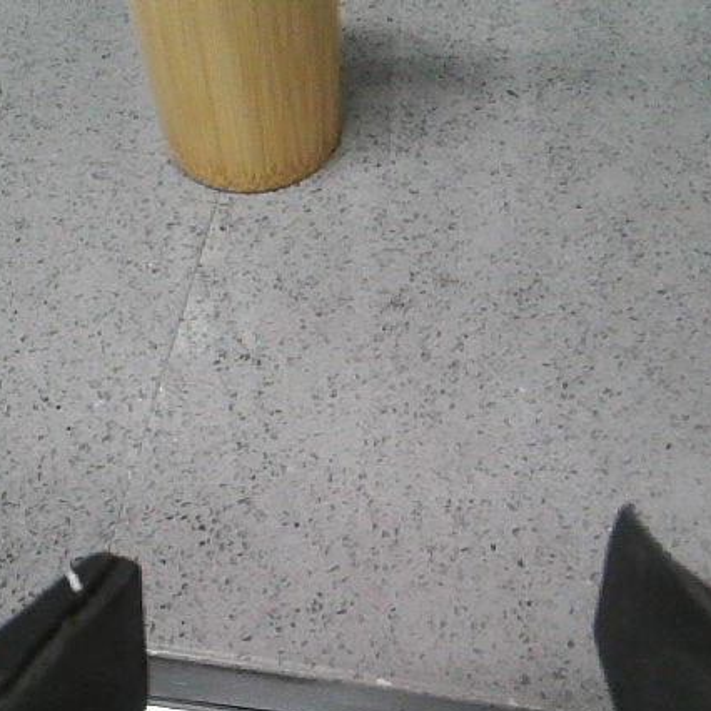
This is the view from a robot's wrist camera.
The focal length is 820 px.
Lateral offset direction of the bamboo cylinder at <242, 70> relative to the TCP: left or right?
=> left
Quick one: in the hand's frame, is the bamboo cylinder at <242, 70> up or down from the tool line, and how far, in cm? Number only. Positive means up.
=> 7.1
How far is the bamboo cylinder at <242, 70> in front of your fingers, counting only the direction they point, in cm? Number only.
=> 22.8
